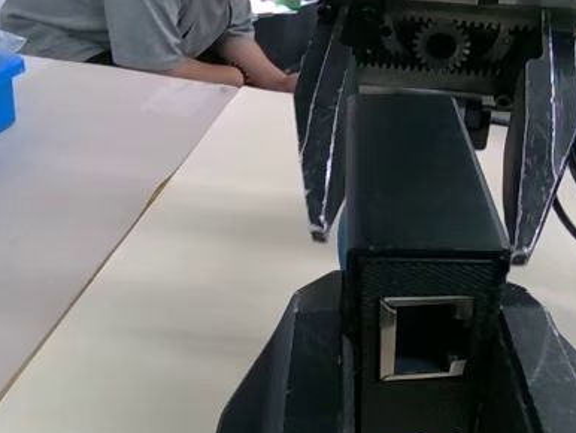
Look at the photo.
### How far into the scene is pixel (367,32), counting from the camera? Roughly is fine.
6 inches

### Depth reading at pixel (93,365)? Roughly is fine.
12 inches

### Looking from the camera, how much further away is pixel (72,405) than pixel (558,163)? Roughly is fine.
7 inches

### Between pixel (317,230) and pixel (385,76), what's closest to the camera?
pixel (317,230)

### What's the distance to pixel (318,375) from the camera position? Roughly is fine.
3 inches

